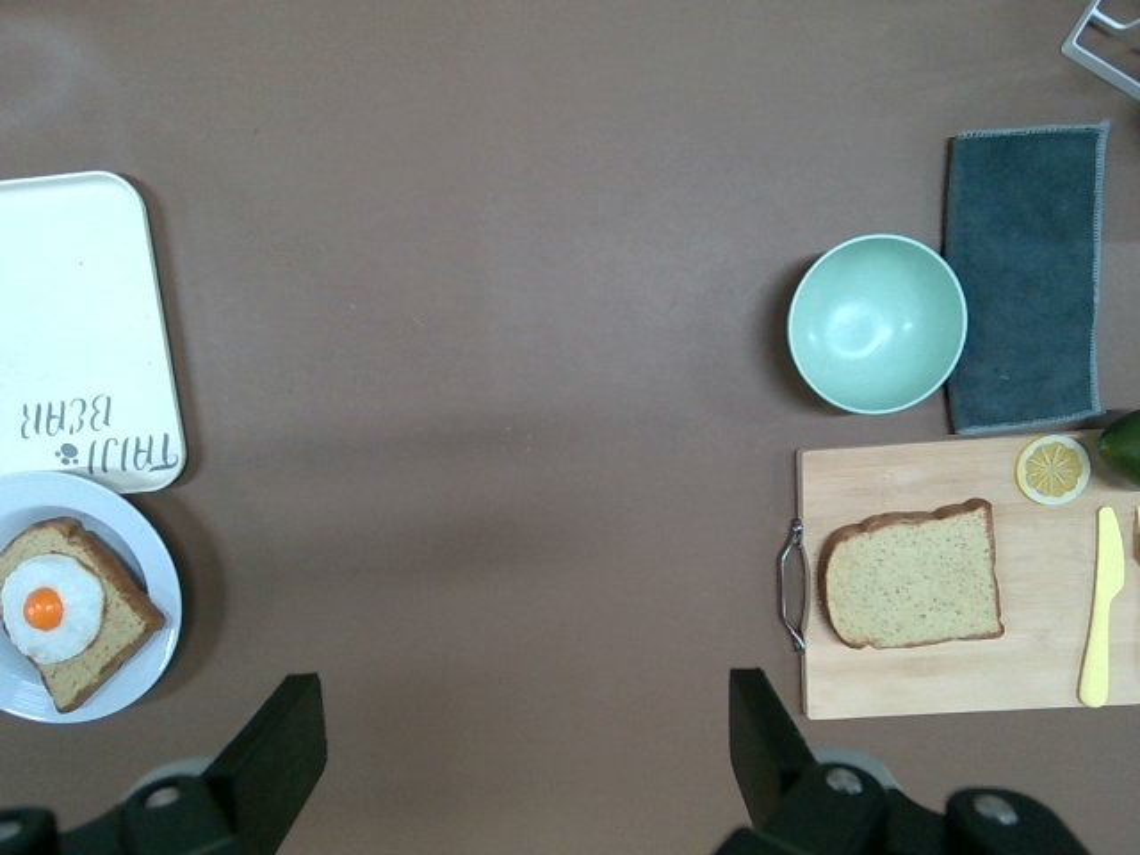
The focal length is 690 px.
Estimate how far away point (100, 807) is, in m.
0.627
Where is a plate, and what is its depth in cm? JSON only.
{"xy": [32, 497], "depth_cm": 56.5}
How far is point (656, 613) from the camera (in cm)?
59.6
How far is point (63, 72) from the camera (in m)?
0.553
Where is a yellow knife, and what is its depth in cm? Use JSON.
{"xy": [1110, 544], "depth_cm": 57.2}
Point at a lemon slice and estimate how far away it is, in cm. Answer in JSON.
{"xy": [1055, 467], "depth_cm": 56.3}
